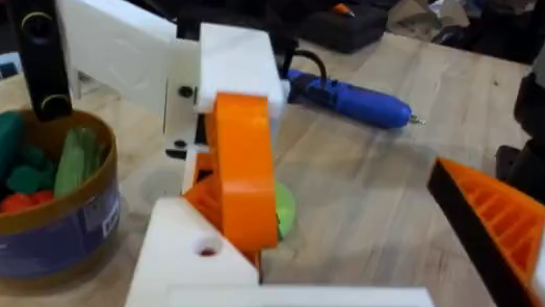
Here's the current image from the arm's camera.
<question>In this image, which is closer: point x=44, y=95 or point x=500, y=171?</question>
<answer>Point x=44, y=95 is in front.</answer>
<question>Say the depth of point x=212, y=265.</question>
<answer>Around 4.1 inches.</answer>
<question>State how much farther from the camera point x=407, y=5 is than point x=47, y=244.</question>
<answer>by 48.5 inches</answer>
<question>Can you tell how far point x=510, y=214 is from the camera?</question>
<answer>Estimated at 5.2 inches.</answer>
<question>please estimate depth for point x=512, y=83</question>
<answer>The depth is 29.2 inches.</answer>
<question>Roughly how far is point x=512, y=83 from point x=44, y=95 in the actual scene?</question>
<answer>Looks like 31.1 inches.</answer>
